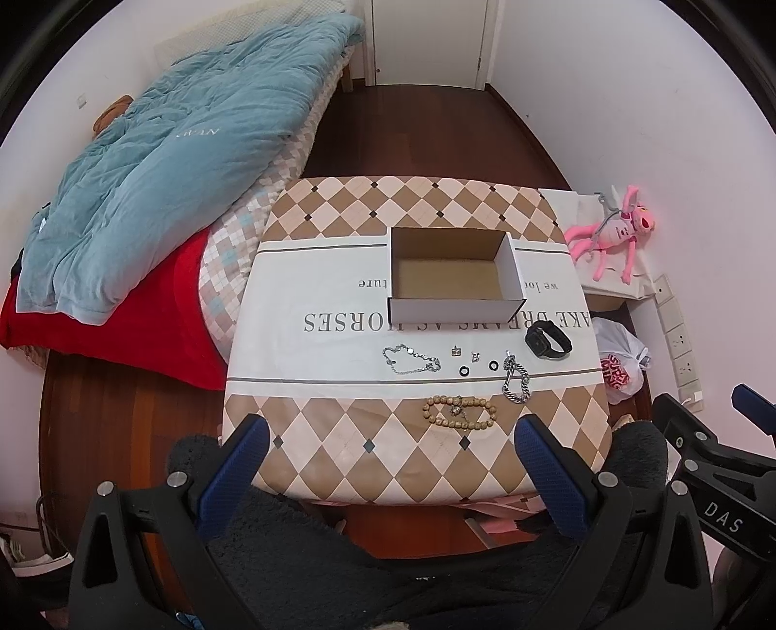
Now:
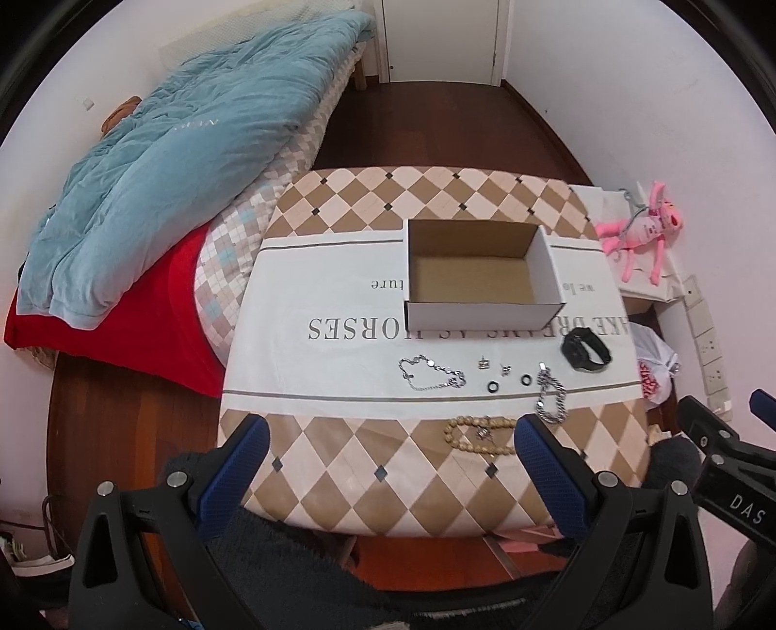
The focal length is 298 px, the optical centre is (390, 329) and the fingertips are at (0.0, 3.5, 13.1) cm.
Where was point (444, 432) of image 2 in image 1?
[423, 410]
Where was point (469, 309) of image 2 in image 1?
[444, 305]
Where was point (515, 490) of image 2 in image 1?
[486, 460]
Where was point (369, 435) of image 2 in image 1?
[359, 413]
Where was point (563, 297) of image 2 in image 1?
[525, 294]
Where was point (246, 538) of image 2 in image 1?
[252, 508]
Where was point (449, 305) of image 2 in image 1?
[427, 301]
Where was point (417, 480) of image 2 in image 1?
[401, 451]
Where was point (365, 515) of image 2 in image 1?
[356, 484]
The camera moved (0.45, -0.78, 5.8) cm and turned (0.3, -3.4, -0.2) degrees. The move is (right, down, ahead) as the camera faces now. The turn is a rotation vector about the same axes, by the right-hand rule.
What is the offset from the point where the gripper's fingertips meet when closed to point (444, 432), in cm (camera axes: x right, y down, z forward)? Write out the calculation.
Same point in image 1: (423, 410)
Lens distortion: too large to triangulate
Estimated depth ≈ 30.7 cm
Right of the camera ≈ 5.9 cm
Down from the camera ≈ 11.2 cm
From the fingertips = (right, down, depth) − fingertips = (5.9, 11.2, 30.7) − (0.0, 3.5, 13.1) = (5.9, 7.7, 17.6) cm
If I closed now, would that point be between the fingertips? no
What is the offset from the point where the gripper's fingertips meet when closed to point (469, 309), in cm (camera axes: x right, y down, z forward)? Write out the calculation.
Same point in image 1: (444, 305)
Lens distortion: small
Corrected for the turn = (444, 305) rotated by (-0.3, 3.4, 0.2) degrees = (463, 306)
Disparity in x = 463 − 469 = -6 px, too small to triangulate
Estimated depth ≈ 30.7 cm
Right of the camera ≈ 8.4 cm
Down from the camera ≈ -2.1 cm
From the fingertips = (right, down, depth) − fingertips = (8.4, -2.1, 30.7) − (0.0, 3.5, 13.1) = (8.4, -5.6, 17.6) cm
If I closed now, would that point be between the fingertips? no
